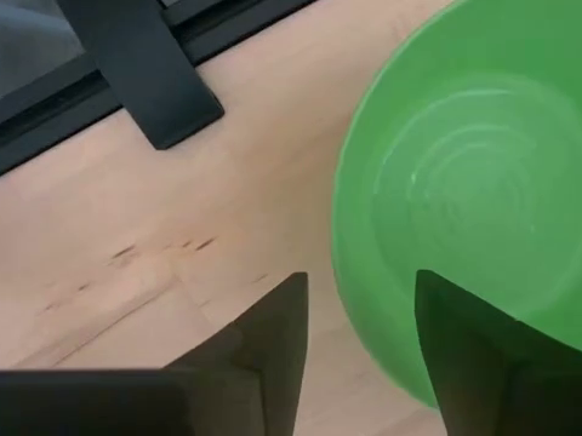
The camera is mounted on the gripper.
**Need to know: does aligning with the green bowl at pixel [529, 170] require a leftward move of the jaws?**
no

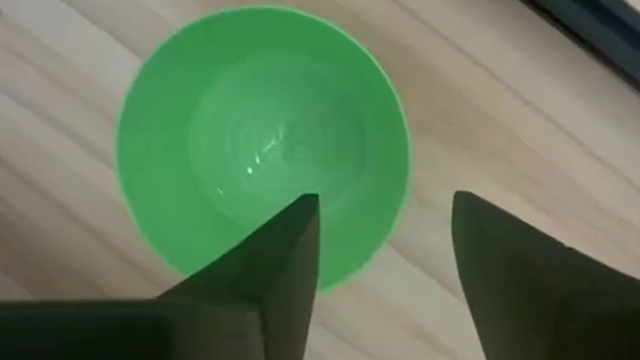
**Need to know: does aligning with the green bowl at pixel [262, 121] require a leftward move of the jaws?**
yes

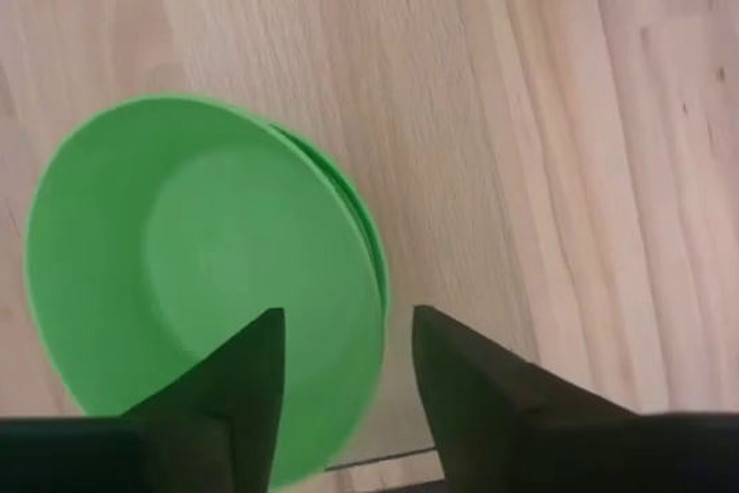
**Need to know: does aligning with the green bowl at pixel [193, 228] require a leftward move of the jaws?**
yes

